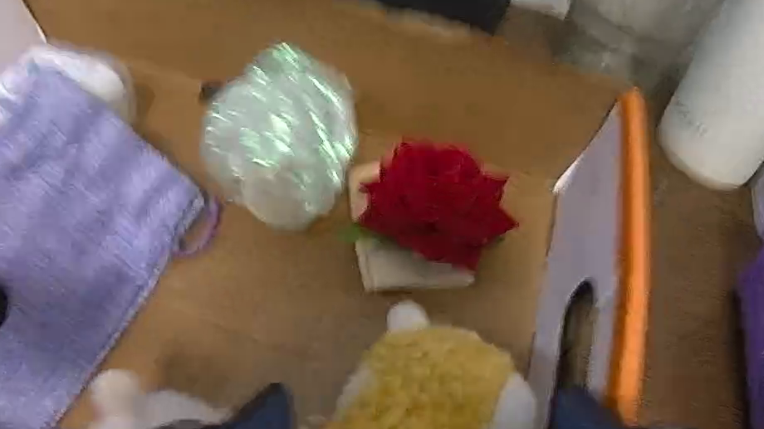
Relative to the red rose at pixel (432, 200), where is the purple cloth at pixel (76, 215) along the camera's left/right, up/down and forward/back axes? (in cm) Positive means right and down and forward. -> [-13.7, 0.5, -1.8]
Would the red rose be narrow enough for fingers opened to 3 cm? Answer yes or no. -> no
